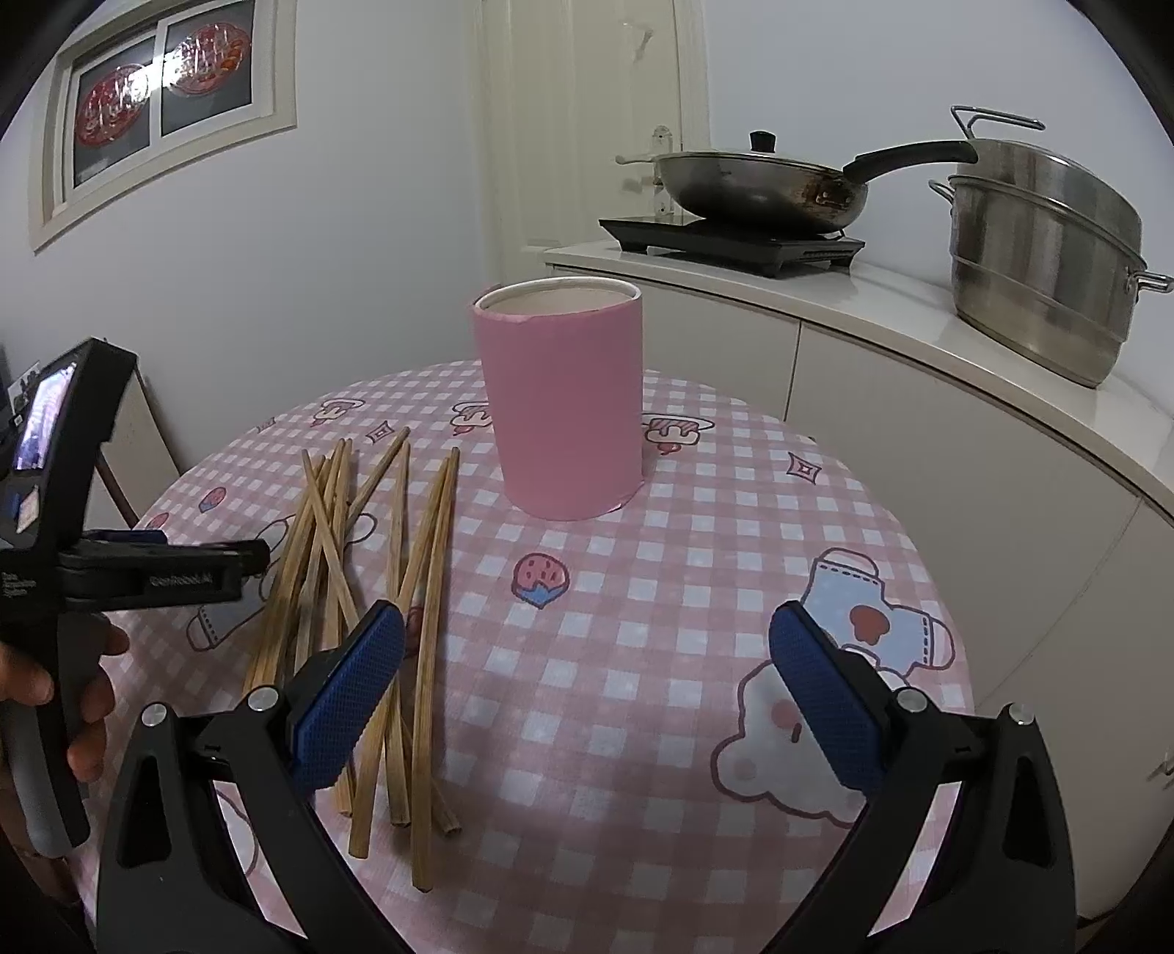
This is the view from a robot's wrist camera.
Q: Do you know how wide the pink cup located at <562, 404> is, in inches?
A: 3.0
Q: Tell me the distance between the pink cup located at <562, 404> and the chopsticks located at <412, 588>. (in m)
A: 0.110
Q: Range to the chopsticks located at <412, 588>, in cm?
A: 19.8
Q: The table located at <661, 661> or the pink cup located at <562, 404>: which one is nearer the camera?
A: table
